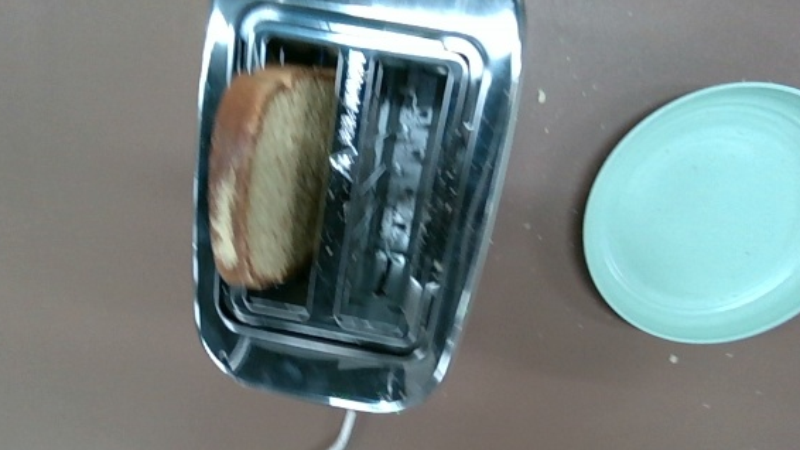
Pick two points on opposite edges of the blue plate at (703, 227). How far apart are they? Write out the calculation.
Physical size ≈ 19.8 cm
Edges: (702, 89), (702, 343)
Size in pixels = 343 − 89 = 254 px
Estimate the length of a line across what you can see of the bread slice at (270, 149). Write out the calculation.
Physical size ≈ 10.3 cm
Edges: (255, 289), (279, 67)
Size in pixels = √((279 − 255)² + (289 − 67)²) = 223 px
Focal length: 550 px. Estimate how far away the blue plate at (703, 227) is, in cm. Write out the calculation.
Depth = focal length × physical size ÷ size in pixels = 550 × 19.8 ÷ 254 = 42.9 cm
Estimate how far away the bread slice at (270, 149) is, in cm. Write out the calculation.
Depth = focal length × physical size ÷ size in pixels = 550 × 10.3 ÷ 223 = 25.4 cm
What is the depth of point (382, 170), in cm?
28.0
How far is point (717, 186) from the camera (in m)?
0.41
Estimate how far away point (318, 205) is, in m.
0.31
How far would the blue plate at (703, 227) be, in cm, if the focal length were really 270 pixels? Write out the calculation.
Depth = focal length × physical size ÷ size in pixels = 270 × 19.8 ÷ 254 = 21.0 cm
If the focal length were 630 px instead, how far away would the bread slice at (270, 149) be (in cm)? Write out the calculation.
Depth = focal length × physical size ÷ size in pixels = 630 × 10.3 ÷ 223 = 29.1 cm
